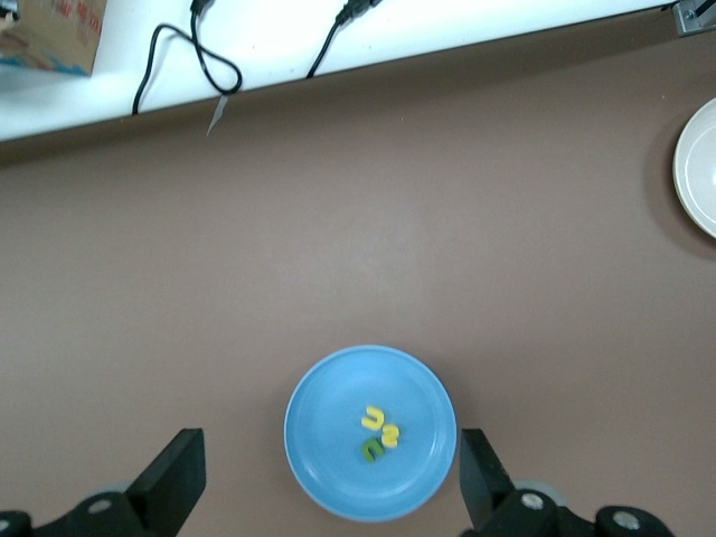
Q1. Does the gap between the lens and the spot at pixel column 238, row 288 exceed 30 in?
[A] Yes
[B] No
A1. [B] No

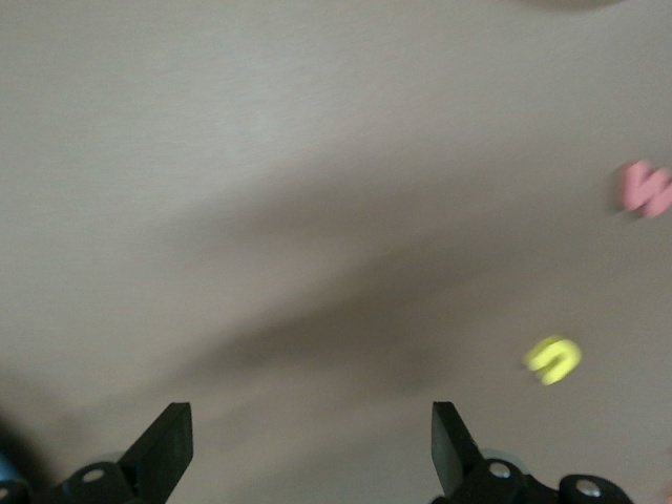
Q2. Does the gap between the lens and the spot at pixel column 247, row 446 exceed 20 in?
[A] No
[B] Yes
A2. [A] No

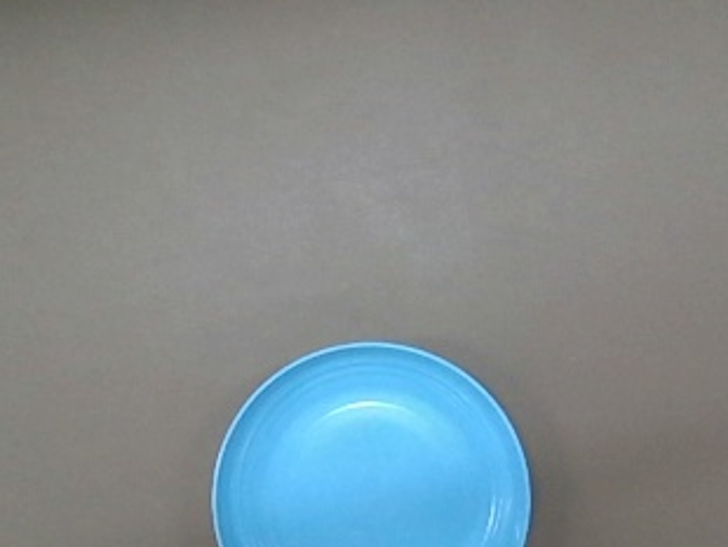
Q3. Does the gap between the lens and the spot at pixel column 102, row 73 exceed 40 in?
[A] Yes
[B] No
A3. [B] No

